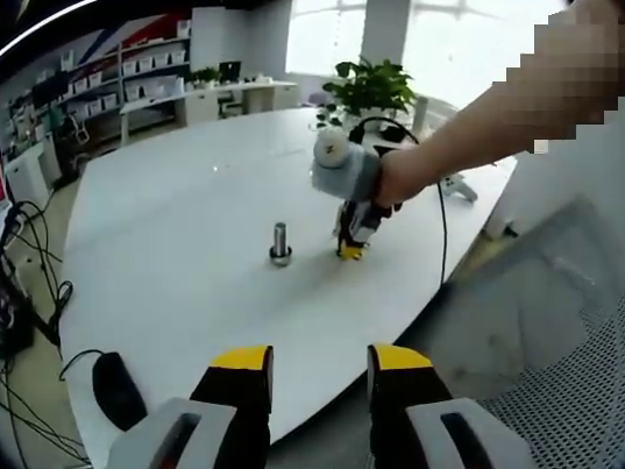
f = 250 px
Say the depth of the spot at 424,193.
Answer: roughly 24.3 inches
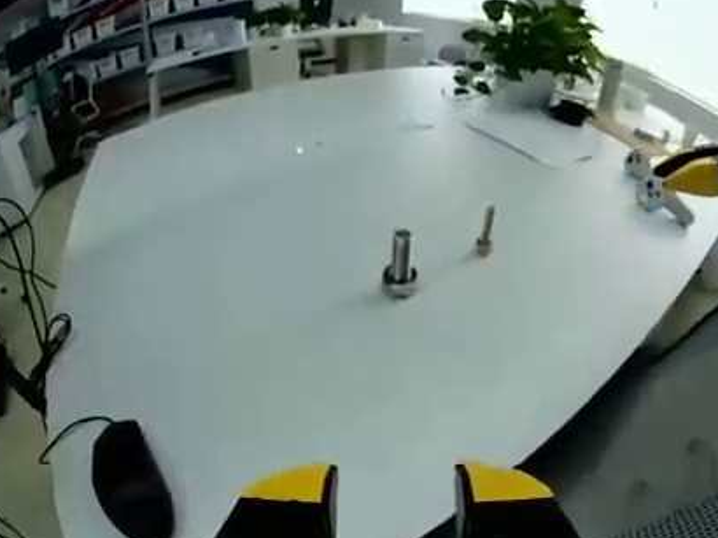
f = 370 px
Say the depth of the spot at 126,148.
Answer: roughly 31.5 inches
